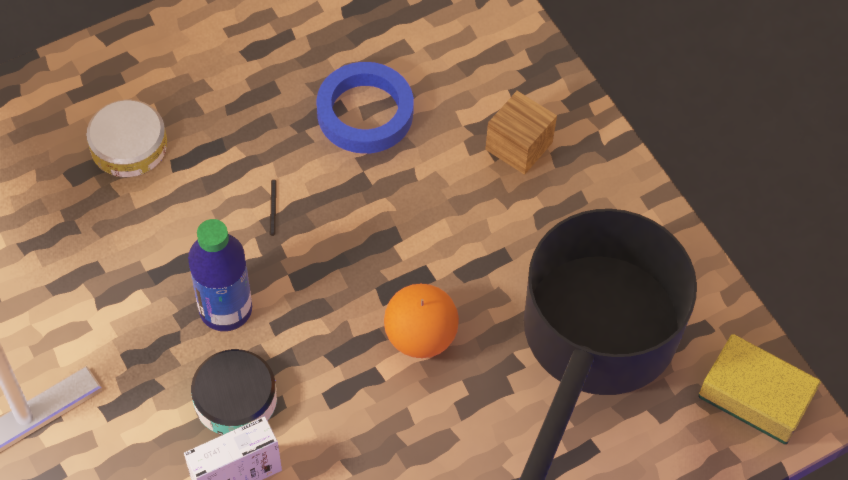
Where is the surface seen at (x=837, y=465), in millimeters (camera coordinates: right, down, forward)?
(614, 335, 2454)

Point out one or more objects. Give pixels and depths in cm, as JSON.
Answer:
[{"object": "bottle", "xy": [220, 277], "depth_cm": 163.2}]

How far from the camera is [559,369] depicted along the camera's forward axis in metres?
1.687

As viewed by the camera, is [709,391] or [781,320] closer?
[709,391]

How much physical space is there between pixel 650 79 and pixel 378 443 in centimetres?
129.7

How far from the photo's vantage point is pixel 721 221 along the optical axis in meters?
2.661

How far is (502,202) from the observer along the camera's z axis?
1816 millimetres

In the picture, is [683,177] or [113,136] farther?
[683,177]

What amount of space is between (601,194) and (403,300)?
0.933 feet

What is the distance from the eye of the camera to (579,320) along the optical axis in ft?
5.711

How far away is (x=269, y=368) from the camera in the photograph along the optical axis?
1.674 meters

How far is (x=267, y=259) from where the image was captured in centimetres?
177.4

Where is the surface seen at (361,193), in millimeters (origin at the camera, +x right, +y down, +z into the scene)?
(-69, -51, 1818)

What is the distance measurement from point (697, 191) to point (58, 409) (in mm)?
1329

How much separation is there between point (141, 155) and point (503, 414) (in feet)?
1.590

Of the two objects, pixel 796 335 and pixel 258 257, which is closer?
pixel 258 257

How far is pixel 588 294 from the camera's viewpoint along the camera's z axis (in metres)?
1.756

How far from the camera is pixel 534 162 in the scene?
1.840 metres
